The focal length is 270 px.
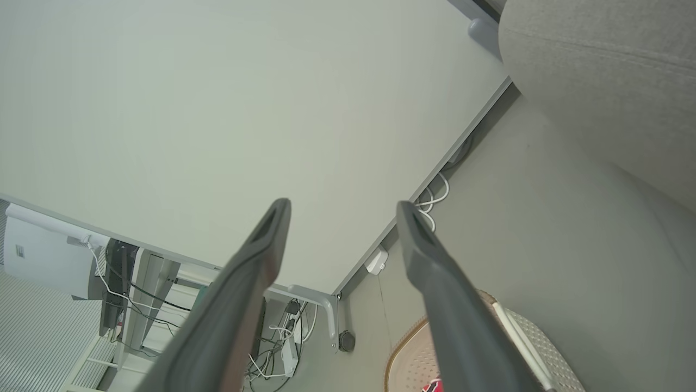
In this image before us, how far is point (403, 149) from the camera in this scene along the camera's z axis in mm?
718

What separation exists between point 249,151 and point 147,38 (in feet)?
1.002

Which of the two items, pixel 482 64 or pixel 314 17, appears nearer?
pixel 314 17

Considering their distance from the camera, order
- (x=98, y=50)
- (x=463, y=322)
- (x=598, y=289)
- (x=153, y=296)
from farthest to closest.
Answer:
(x=153, y=296), (x=98, y=50), (x=598, y=289), (x=463, y=322)

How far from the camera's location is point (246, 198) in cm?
75.0

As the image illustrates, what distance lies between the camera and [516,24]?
29.5 cm

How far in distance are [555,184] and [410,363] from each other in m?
0.458

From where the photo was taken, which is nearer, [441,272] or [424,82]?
[441,272]

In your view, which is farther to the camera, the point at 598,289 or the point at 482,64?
the point at 482,64

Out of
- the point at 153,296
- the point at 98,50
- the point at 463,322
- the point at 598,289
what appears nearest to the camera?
the point at 463,322

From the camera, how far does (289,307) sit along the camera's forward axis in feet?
4.605

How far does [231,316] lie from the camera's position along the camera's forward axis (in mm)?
63

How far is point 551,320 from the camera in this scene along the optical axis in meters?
0.431

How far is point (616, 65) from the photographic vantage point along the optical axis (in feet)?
0.602

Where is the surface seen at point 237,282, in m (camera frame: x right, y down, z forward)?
(-0.029, 0.024, 0.071)

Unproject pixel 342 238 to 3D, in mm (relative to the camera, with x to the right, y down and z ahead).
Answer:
(-8, 144, 866)

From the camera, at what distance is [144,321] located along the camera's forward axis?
1.157 meters

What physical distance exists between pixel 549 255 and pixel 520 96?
16.88 inches

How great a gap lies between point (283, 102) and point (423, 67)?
0.336m

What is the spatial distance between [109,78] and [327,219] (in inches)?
24.53

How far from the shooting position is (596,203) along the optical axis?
0.439 m

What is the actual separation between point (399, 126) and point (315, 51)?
26.8 cm

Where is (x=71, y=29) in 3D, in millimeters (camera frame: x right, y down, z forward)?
(-551, -332, 497)
